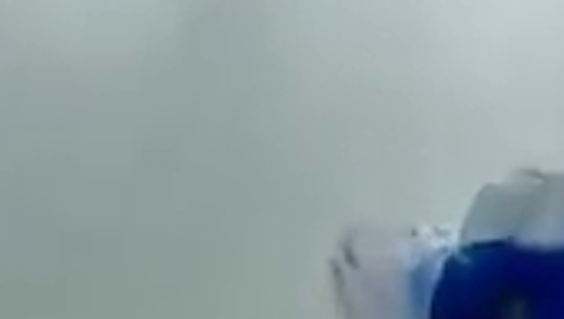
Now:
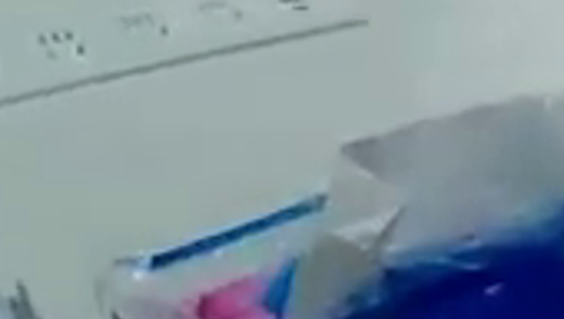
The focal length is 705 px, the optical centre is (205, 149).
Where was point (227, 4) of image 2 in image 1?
out of view
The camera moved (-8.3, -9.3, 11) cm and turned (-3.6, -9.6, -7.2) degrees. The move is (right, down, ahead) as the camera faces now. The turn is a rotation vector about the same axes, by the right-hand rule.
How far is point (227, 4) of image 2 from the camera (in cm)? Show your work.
In image 1: out of view, so can't triangulate
Depth ≈ 36.0 cm
